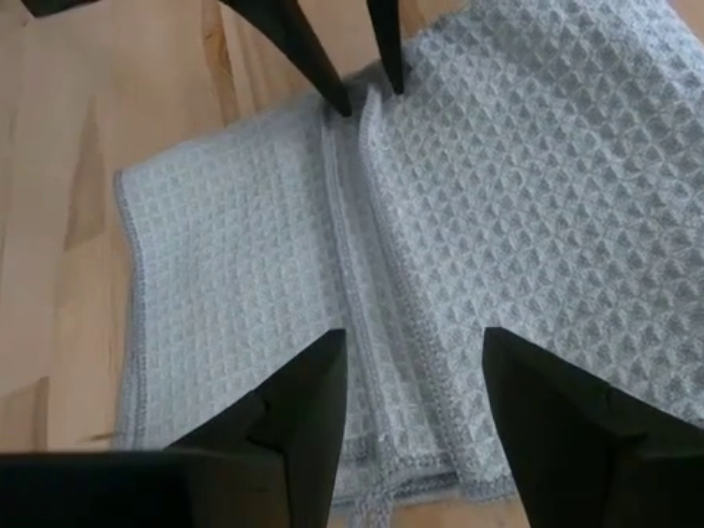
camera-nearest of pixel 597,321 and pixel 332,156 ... pixel 597,321
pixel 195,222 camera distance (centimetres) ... 23.7
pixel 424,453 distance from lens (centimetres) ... 15.4
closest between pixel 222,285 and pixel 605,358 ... pixel 605,358
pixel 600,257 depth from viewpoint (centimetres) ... 15.3
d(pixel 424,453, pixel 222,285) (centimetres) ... 11.5
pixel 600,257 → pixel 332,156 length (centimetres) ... 11.7
